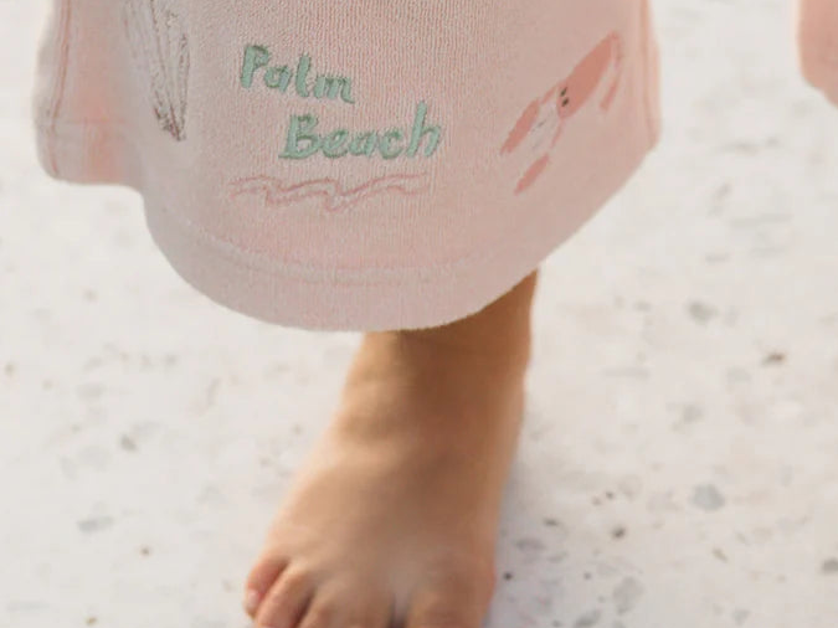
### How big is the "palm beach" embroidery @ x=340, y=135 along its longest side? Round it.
about 5 cm

